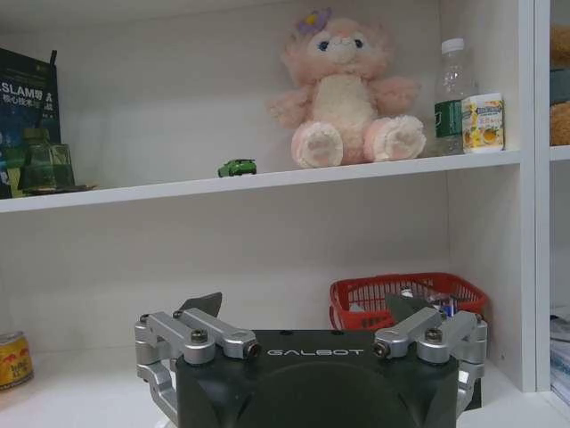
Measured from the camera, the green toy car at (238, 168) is 486 mm away.
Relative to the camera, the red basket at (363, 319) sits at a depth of 555 mm.
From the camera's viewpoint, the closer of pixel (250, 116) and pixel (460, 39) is pixel (460, 39).
